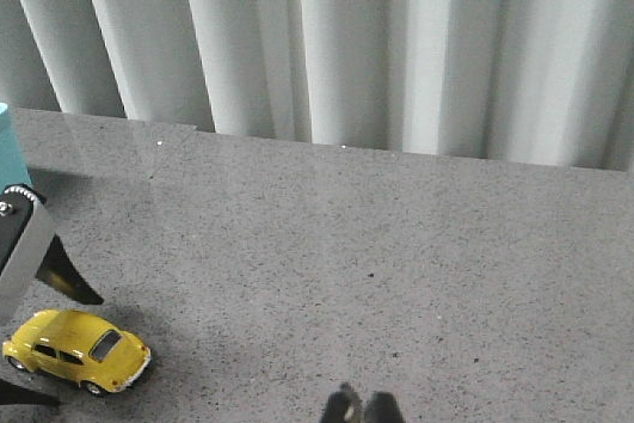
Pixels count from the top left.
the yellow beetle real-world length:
9.7cm
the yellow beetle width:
4.6cm
